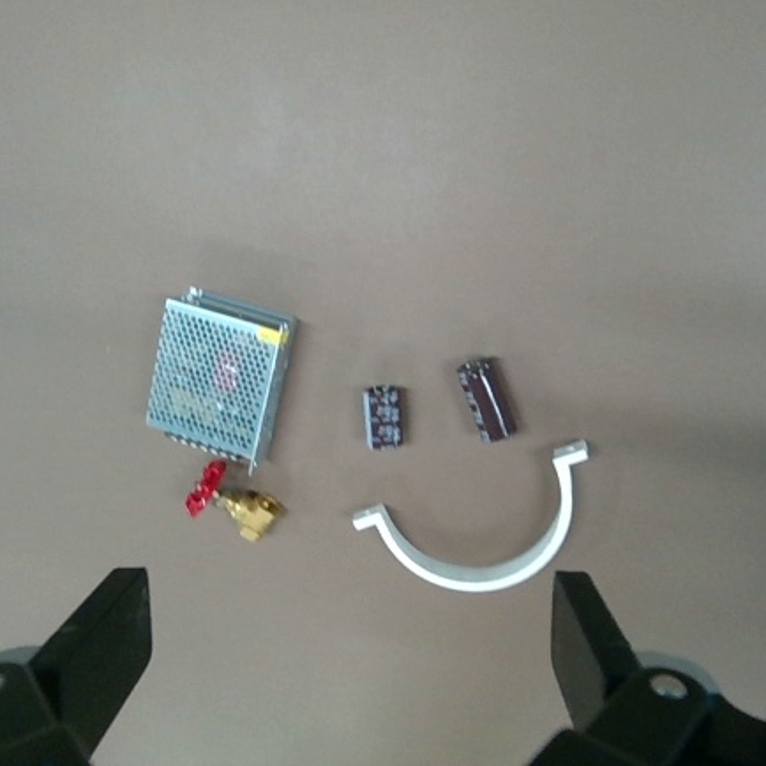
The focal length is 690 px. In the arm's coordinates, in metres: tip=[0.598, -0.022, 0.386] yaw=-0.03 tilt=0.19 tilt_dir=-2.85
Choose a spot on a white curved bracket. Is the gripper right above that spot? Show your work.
White curved bracket: pixel (468, 579)
Spot straight below the gripper: (471, 355)
Offset right in the picture ≈ -0.002 m
Offset up in the picture ≈ -0.186 m
Picture right, in the arm's axes = (cos(yaw), sin(yaw)) = (cos(-0.03), sin(-0.03)) = (1.000, -0.030)
Picture up, in the arm's axes = (-sin(yaw), cos(yaw)) = (0.030, 1.000)
Move = offset right × picture right + offset up × picture up = -0.002 × (1.000, -0.030) + (-0.186) × (0.030, 1.000) = (-0.008, -0.186) m
Goal = tip + move = (0.598, -0.022) + (-0.008, -0.186) = (0.590, -0.208) m
Length of the move = √((-0.008)² + (-0.186)²) = 0.186 m
Lined up (within 0.02 m)? 0.186 ≥ 0.02, so no
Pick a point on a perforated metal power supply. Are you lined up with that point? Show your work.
Perforated metal power supply: pixel (225, 346)
Spot straight below the gripper: (471, 355)
Offset right in the picture ≈ -0.193 m
Offset up in the picture ≈ 0.010 m
Picture right, in the arm's axes = (cos(yaw), sin(yaw)) = (cos(-0.03), sin(-0.03)) = (1.000, -0.030)
Picture up, in the arm's axes = (-sin(yaw), cos(yaw)) = (0.030, 1.000)
Move = offset right × picture right + offset up × picture up = -0.193 × (1.000, -0.030) + 0.010 × (0.030, 1.000) = (-0.193, 0.016) m
Goal = tip + move = (0.598, -0.022) + (-0.193, 0.016) = (0.405, -0.006) m
Length of the move = √((-0.193)² + 0.016²) = 0.194 m
Lined up (within 0.02 m)? 0.194 ≥ 0.02, so no
